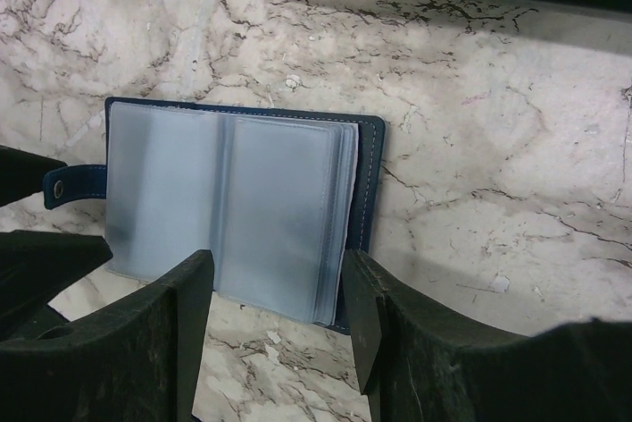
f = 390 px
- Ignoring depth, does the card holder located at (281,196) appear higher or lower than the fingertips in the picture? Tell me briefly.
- In the picture, the card holder located at (281,196) appears higher than the fingertips.
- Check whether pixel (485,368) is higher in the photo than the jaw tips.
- No.
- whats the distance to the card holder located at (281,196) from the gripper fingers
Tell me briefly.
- It measures 0.044 metres.
